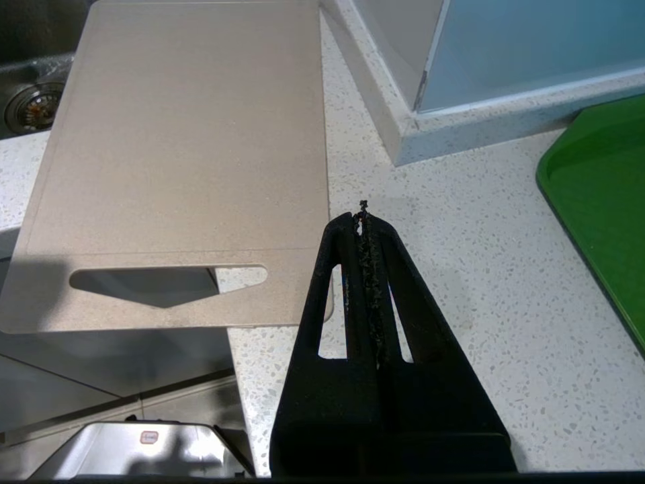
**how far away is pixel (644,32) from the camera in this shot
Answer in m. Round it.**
0.35 m

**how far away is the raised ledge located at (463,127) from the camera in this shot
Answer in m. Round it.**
0.37 m

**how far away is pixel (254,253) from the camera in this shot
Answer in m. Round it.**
0.34 m

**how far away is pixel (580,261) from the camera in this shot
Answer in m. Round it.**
0.35 m

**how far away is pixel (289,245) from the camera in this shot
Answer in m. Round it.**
0.34 m

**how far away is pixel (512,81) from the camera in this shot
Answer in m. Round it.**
0.36 m

